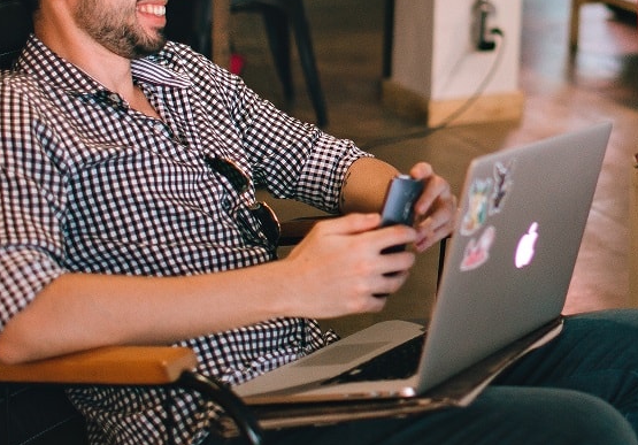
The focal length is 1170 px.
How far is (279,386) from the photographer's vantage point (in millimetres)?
1423

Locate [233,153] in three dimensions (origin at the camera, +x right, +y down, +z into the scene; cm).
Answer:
(-13, -10, 177)

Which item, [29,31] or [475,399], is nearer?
[475,399]

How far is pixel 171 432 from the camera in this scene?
1.37 meters

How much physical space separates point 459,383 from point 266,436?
0.25 m

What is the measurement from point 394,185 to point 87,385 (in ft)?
1.36

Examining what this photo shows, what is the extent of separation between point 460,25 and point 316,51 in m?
1.45

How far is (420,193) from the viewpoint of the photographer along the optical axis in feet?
4.55

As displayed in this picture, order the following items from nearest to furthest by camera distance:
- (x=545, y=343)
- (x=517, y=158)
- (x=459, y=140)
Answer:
(x=517, y=158)
(x=545, y=343)
(x=459, y=140)

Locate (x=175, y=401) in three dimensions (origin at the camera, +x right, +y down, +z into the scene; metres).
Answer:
(-0.18, 0.22, 1.45)

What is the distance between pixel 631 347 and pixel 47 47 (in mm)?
895

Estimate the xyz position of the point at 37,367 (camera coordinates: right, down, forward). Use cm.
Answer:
(-32, 16, 133)

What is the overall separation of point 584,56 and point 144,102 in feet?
14.2

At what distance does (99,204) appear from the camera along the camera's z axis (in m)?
1.51

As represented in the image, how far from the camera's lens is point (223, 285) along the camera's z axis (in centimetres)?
136

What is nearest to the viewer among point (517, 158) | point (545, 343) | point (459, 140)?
point (517, 158)

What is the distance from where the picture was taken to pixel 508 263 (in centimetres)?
136

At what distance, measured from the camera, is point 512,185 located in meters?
1.27

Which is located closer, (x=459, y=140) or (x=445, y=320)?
(x=445, y=320)

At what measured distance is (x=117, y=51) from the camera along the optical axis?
164 centimetres

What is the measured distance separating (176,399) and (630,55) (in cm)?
473

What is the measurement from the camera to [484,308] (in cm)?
135

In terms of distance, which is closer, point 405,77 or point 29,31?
point 29,31
